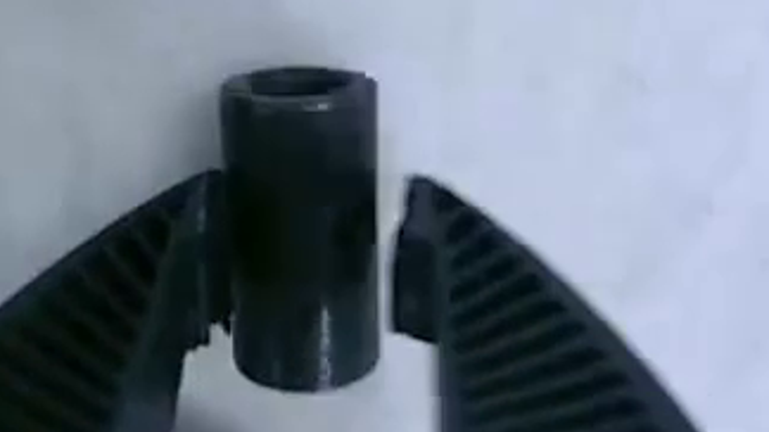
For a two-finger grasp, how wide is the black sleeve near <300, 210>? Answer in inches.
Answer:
Probably around 0.7 in.
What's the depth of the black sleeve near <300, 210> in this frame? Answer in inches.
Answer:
Close to 4.7 in.
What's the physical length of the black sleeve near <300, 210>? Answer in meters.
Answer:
It measures roughly 0.037 m.
